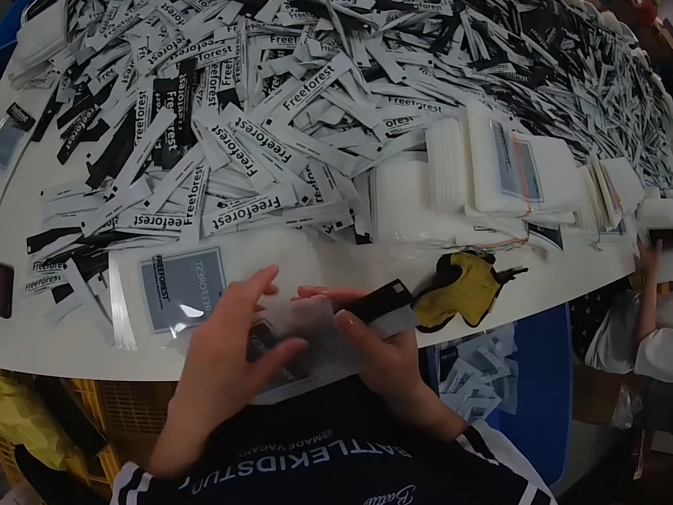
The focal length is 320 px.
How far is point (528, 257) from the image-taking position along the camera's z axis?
0.463 meters

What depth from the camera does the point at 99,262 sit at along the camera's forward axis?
1.033 ft

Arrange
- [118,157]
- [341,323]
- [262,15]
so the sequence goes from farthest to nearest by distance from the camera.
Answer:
1. [262,15]
2. [118,157]
3. [341,323]

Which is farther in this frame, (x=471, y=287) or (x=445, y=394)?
(x=445, y=394)

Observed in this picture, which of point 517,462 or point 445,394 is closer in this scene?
point 517,462

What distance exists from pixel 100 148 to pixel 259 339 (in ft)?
1.061

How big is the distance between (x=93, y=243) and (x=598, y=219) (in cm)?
70.3

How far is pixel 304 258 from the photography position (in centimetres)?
34.4

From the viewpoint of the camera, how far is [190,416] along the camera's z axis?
0.212 metres

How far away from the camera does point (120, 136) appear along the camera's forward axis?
1.027ft

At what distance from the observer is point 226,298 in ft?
0.754

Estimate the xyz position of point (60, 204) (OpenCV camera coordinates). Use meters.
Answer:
(-0.384, -0.062, 0.309)

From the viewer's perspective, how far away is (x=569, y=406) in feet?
1.847

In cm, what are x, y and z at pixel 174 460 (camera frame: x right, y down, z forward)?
(-15.4, 20.2, 22.4)

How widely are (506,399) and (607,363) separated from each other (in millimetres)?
341

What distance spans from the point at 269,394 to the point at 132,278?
0.685 feet

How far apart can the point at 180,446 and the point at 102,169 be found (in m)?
0.333

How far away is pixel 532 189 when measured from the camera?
33.3 cm

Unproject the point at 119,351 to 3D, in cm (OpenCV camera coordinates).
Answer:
(-27.1, 12.7, 31.4)

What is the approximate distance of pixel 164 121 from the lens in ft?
1.031

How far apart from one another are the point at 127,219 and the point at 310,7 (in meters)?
0.376

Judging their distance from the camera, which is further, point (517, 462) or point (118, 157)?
point (118, 157)

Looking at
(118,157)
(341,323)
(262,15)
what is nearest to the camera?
(341,323)
